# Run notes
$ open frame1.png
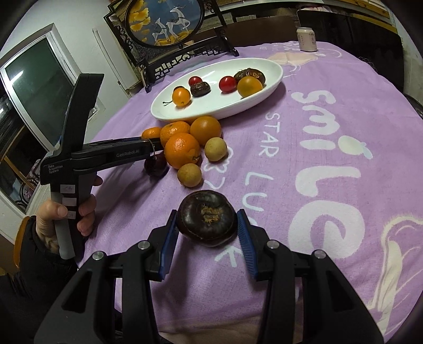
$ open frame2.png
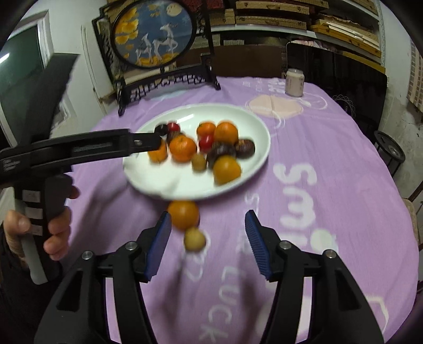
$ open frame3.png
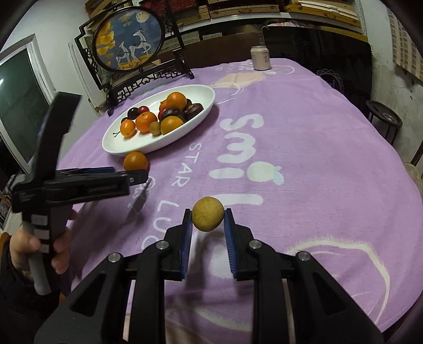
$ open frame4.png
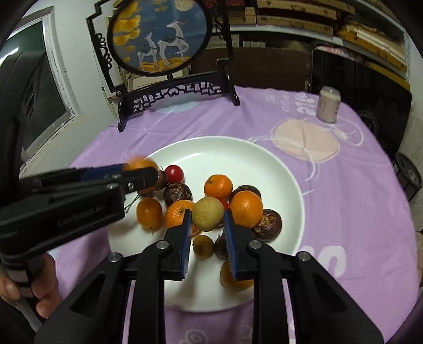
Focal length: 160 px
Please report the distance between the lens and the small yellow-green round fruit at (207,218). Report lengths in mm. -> ~109 mm
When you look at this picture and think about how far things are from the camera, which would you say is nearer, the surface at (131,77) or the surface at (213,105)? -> the surface at (213,105)
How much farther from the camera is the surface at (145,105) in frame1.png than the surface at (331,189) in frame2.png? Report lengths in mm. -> 214 mm
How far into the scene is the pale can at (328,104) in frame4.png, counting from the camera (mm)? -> ~308 mm
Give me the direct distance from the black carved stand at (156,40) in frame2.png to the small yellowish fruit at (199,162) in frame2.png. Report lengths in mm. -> ~508 mm
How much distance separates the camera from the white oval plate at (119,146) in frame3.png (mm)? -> ~298 mm
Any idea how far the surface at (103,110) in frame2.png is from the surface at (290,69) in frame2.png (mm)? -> ~1532 mm
